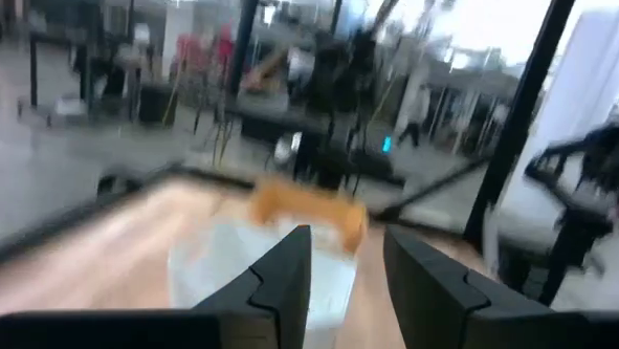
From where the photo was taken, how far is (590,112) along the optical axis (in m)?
2.921

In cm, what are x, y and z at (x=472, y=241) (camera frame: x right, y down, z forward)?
(38.3, 15.7, 77.9)

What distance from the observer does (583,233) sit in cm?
72.3

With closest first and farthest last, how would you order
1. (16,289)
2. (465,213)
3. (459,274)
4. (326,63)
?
(459,274), (16,289), (326,63), (465,213)

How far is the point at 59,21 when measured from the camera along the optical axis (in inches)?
130.40

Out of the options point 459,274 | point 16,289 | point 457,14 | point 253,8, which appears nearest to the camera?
point 459,274

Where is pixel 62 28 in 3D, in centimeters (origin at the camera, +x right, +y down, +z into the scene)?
(-239.5, -141.0, 334.8)

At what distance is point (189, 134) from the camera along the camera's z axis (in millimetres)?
3814

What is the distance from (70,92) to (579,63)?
4.889 m

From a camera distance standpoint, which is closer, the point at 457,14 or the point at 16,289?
the point at 16,289

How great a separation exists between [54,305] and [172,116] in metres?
3.829

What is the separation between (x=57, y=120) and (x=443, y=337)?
4.028 meters

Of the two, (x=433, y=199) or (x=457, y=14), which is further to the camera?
(x=457, y=14)

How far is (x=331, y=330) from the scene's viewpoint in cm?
33.7

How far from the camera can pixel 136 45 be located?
11.892 feet

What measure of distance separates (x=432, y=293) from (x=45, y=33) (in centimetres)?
435.8

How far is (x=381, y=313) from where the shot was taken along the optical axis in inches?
17.15

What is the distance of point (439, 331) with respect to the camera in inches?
2.62

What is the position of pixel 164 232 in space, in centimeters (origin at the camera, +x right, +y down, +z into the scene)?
(-22.2, 8.9, 52.3)

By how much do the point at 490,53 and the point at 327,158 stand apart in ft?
10.908

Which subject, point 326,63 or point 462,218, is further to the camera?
point 462,218

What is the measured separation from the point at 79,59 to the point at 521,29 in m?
4.401

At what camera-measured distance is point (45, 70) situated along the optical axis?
342.6 centimetres
